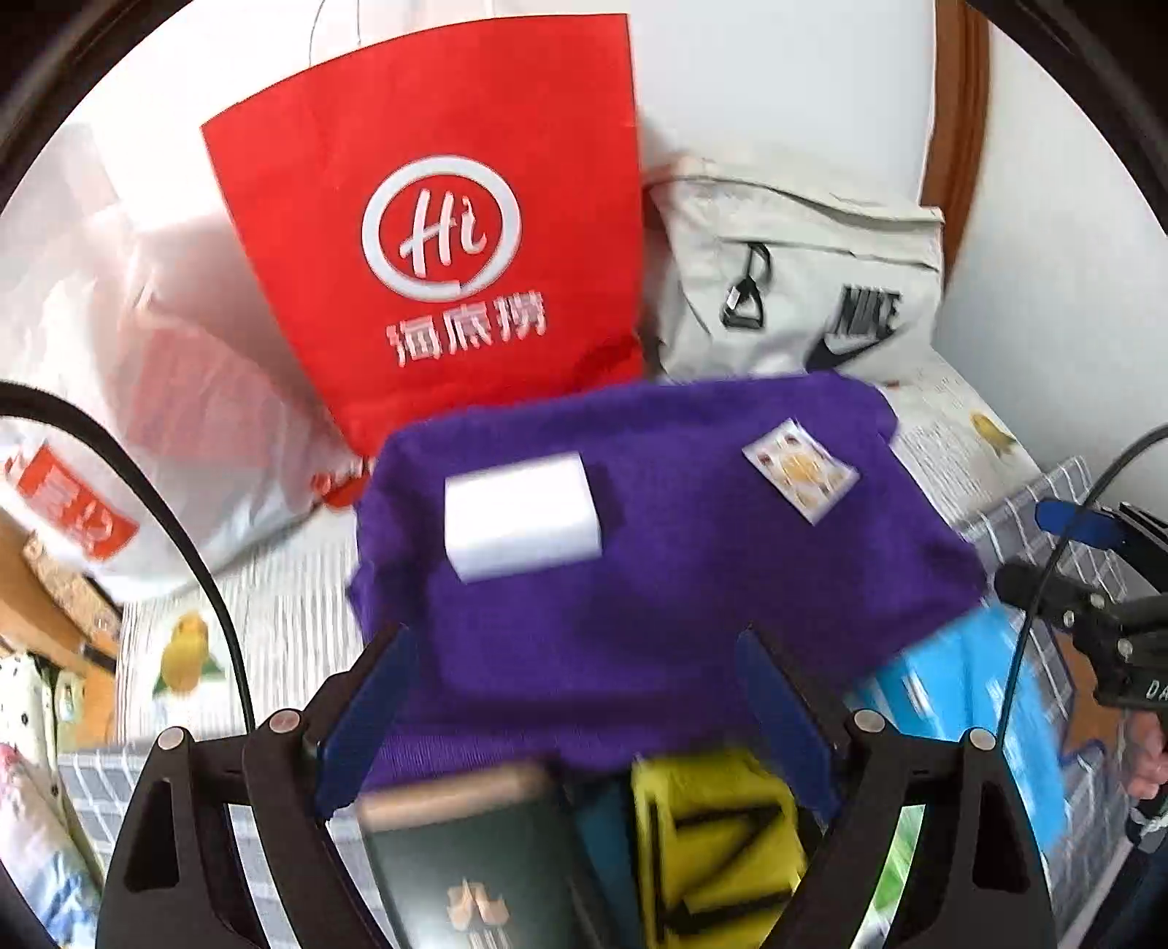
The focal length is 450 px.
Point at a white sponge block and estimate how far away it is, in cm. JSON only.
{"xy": [523, 515], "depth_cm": 23.2}
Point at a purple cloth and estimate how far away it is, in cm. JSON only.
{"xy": [643, 555], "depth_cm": 25.1}
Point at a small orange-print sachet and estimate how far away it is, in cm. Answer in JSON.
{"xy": [801, 470], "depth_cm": 27.9}
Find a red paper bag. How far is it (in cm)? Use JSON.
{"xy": [431, 241], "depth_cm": 20.0}
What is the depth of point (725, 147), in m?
0.236
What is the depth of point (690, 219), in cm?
25.2
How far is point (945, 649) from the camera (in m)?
0.148
